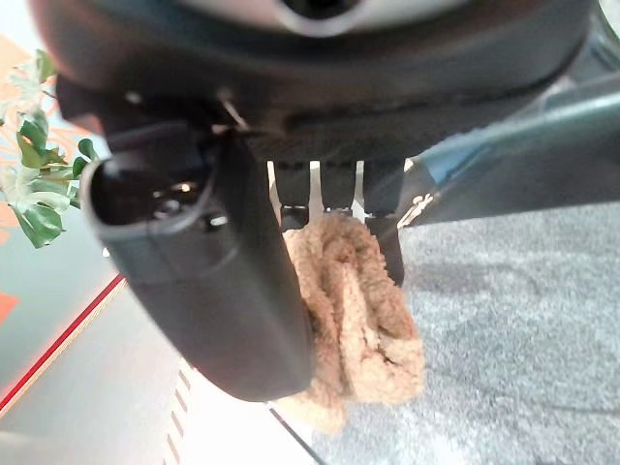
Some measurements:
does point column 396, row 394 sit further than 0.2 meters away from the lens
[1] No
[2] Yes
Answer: [1] No
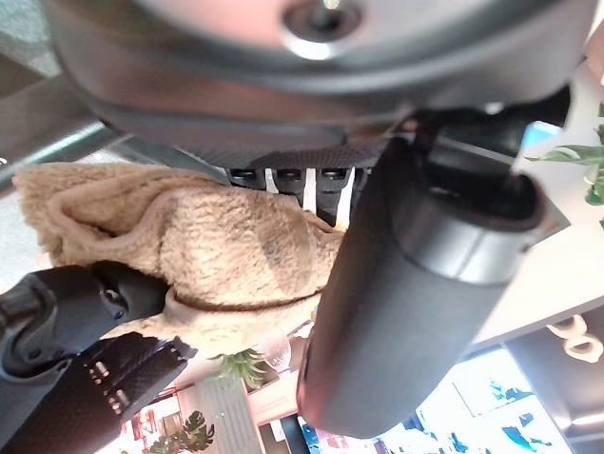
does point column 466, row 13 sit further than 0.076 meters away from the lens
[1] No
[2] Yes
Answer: [1] No
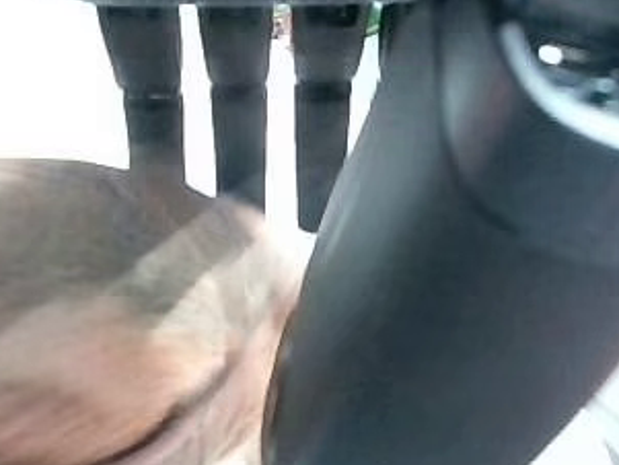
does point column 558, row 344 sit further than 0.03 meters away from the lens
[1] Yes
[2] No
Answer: [1] Yes
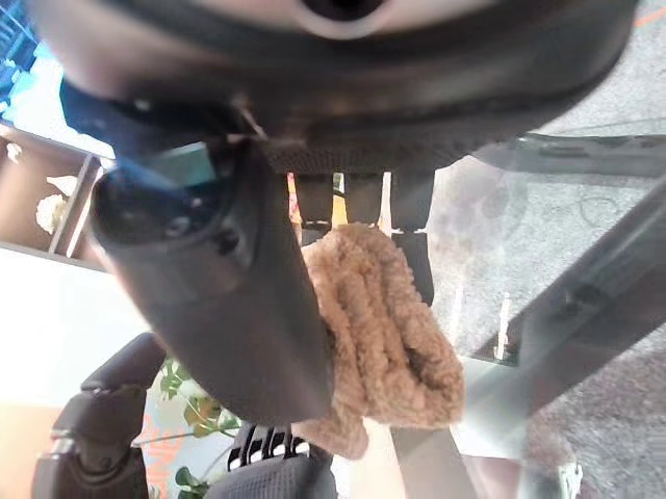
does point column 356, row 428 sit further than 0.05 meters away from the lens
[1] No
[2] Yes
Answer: [2] Yes
